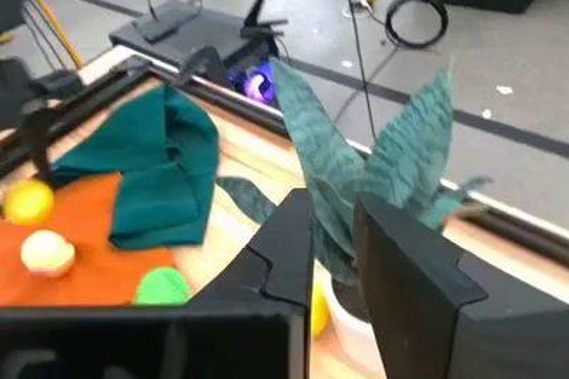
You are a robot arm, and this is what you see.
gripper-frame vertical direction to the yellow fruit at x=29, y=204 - down
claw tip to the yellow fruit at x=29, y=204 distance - 388 mm
